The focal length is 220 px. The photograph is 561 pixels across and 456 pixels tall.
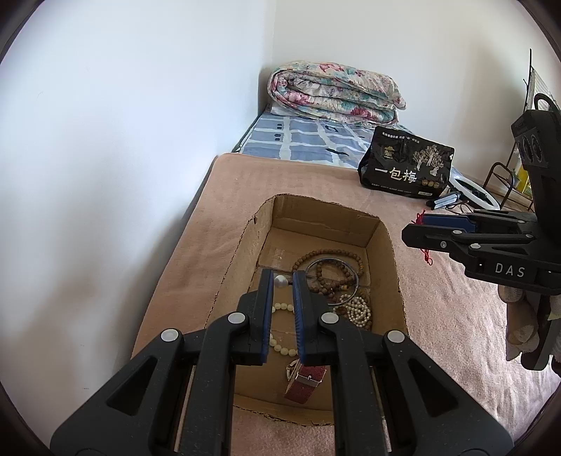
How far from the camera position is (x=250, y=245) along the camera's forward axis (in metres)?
0.256

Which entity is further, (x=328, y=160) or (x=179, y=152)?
(x=328, y=160)

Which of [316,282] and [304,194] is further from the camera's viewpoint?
[304,194]

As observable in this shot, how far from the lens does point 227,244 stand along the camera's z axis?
12.14 inches

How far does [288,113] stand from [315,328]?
3.555 ft

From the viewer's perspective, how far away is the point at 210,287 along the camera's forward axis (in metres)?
0.248

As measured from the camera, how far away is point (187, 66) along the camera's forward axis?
0.258 meters

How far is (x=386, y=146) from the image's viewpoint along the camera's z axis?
0.414 metres

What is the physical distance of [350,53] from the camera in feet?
3.572

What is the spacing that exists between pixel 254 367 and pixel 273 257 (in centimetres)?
14.6

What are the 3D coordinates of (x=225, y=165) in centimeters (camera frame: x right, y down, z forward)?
(-12.4, -12.8, 46.6)

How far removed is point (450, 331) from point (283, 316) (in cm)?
24.3

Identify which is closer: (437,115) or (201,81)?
(201,81)

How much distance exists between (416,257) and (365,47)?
4.918 ft

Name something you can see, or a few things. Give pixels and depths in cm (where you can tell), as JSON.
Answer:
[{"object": "red strap", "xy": [305, 382], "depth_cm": 12.9}, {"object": "shallow cardboard box", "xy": [315, 215], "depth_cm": 31.2}, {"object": "folded floral quilt", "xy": [333, 94], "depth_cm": 93.0}, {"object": "metal bangle", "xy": [347, 298]}, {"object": "black snack bag", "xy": [406, 166], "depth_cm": 42.6}]

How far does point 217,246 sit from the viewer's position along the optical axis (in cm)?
30.4

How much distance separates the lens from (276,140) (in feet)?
2.333

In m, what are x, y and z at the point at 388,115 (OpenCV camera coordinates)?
(0.585, -0.581, 0.971)
